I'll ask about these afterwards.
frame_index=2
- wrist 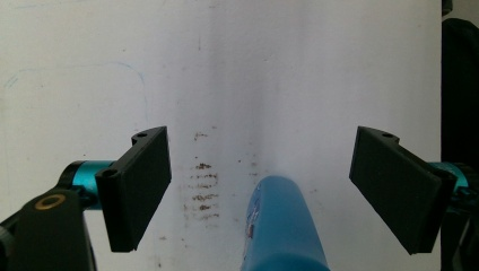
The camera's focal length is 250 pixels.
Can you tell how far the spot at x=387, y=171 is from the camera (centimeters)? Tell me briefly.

Roughly 8.7 centimeters from the viewpoint.

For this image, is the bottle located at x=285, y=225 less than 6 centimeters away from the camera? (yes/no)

no

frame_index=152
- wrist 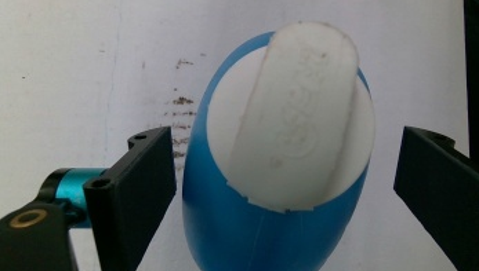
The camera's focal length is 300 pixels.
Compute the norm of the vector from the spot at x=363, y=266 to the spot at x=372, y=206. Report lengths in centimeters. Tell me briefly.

About 4.7 centimeters, straight-line.

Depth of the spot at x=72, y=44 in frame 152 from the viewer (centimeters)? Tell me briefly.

It's 26.7 centimeters away.

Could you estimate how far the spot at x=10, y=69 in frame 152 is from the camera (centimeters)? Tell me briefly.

It's roughly 26.8 centimeters from the lens.

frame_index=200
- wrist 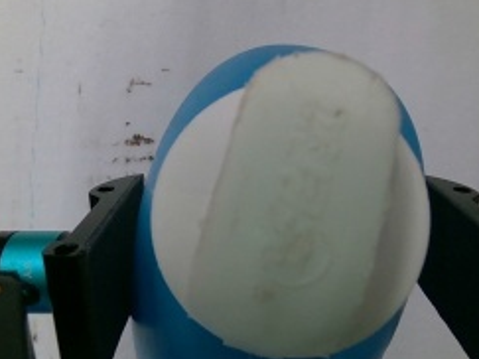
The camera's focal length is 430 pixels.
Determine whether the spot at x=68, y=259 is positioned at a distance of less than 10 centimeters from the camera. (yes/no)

yes

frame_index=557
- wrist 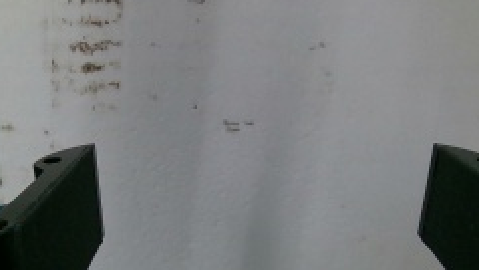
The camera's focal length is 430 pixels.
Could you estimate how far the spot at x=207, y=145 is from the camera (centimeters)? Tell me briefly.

Approximately 22.7 centimeters.

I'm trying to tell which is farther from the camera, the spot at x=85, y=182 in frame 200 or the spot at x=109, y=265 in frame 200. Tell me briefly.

The spot at x=85, y=182 in frame 200 is further.

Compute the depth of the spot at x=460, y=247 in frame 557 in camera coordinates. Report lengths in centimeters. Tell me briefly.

Close to 9.5 centimeters.

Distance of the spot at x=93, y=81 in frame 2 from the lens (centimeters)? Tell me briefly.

Close to 27.1 centimeters.

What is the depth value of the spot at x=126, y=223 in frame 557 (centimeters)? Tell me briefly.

Close to 23.7 centimeters.

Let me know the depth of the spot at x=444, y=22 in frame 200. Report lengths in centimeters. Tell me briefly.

I'd estimate 24.3 centimeters.

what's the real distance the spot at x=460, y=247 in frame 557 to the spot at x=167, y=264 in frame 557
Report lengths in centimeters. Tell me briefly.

roughly 17.5 centimeters

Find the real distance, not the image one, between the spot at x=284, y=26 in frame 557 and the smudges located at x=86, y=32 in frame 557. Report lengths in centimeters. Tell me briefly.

Straight line: 10.2 centimeters.

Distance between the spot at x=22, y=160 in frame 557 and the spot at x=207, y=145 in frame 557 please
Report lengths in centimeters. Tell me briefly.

10.5 centimeters

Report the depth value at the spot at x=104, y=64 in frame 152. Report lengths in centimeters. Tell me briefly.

26.2 centimeters or so.

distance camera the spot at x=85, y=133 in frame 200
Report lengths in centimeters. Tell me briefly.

Maybe 24.5 centimeters.

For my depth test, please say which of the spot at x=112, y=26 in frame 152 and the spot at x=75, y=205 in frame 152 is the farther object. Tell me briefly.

That would be the spot at x=112, y=26 in frame 152.

